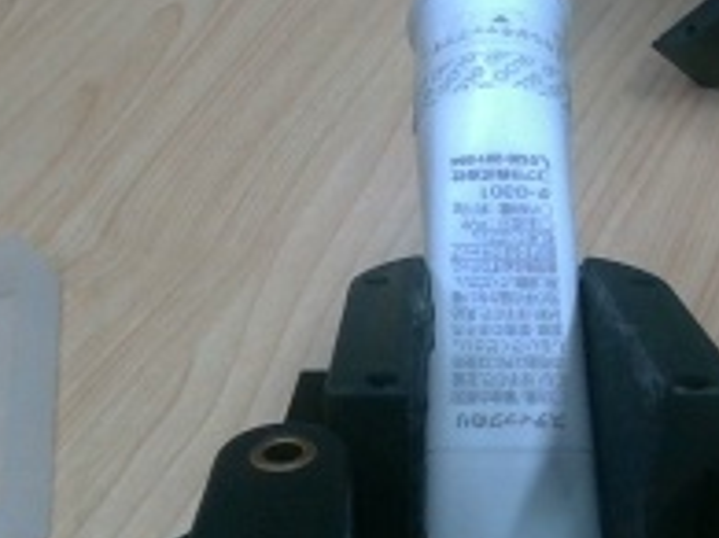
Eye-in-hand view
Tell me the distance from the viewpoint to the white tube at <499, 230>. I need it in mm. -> 101 millimetres
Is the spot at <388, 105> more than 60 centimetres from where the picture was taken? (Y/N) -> N
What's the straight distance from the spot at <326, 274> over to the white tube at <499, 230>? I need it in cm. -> 10.9 centimetres
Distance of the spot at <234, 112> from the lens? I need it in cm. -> 24.8 centimetres
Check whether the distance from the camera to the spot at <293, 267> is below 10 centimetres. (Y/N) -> N
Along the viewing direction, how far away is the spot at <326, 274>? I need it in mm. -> 207 millimetres
